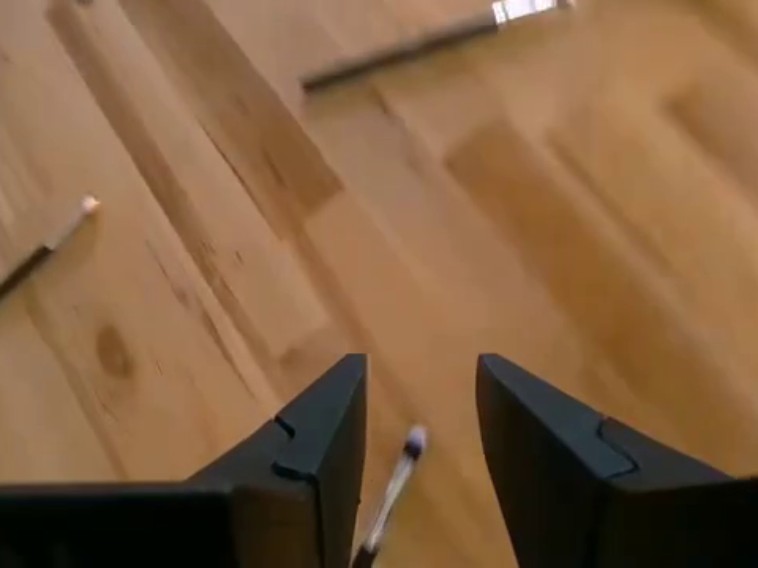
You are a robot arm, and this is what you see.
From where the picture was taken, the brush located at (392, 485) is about 8.9 inches away.
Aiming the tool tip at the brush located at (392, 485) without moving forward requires 0.2 inches to the left and 4.1 inches down.
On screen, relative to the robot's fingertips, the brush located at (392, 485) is lower.
